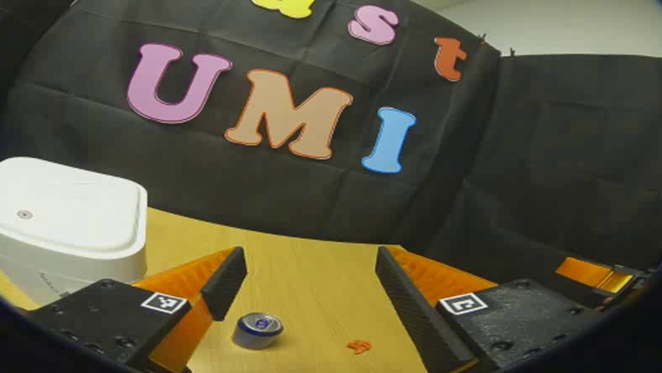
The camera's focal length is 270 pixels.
The estimated depth of the spot at (168, 103) from the camera is 67.2 cm.
The estimated depth of the spot at (304, 226) from the camera is 91.1 cm.
The estimated depth of the spot at (472, 60) from the camera is 81.5 cm.
The estimated depth of the spot at (467, 81) from the camera is 82.9 cm.
The estimated depth of the spot at (427, 125) from the camera is 86.4 cm.
